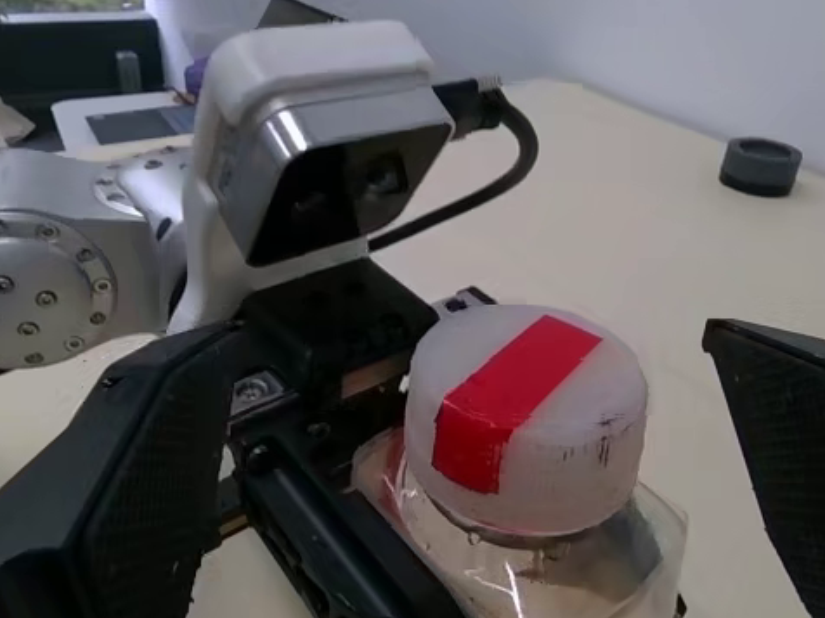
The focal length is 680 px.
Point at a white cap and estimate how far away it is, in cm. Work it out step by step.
Location: (526, 416)
Edge pixels: (406, 421), (643, 421)
Size in the image = 643 - 406 = 237 px
Physical size ≈ 3.7 cm
Distance = focal length * physical size / size in the image = 680 * 3.7 / 237 = 10.6 cm
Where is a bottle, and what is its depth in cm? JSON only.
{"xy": [506, 480], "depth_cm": 9.9}
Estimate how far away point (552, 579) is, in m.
0.109
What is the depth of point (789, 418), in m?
0.082
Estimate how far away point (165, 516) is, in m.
0.072
